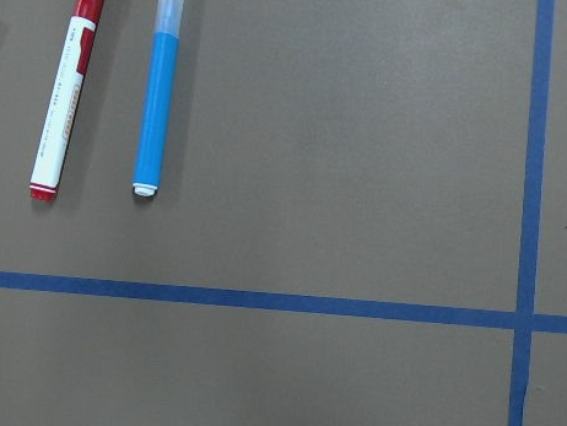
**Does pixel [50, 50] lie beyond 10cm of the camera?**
yes

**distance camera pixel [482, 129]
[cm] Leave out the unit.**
34.5

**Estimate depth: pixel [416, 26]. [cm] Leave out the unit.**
35.2

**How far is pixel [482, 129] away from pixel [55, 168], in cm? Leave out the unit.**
25.8

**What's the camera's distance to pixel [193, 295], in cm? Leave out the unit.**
34.2

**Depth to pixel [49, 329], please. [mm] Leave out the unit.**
343

